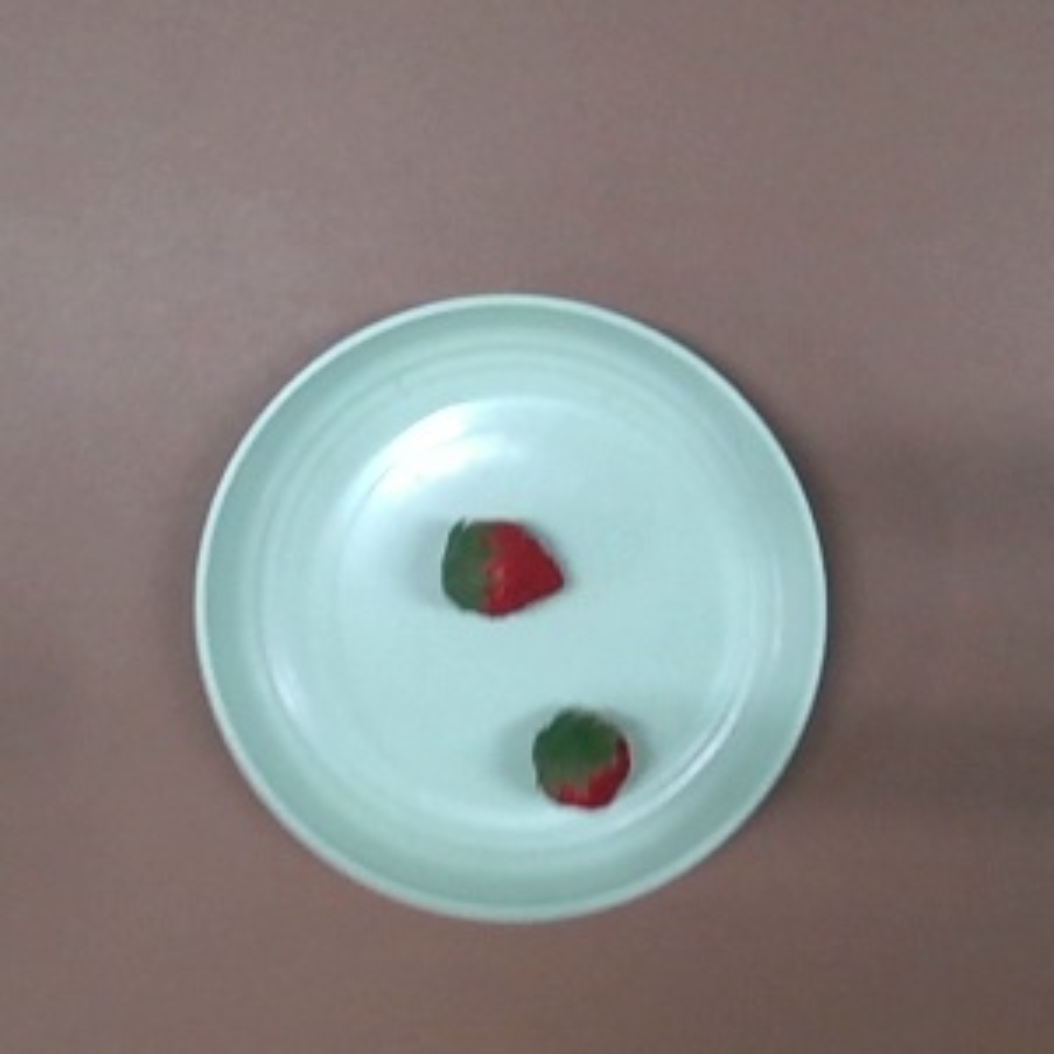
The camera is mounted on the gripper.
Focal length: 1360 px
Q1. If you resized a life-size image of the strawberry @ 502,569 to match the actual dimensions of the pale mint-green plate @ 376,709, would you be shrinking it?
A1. no

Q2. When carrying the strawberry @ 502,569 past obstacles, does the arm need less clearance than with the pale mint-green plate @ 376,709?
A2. yes

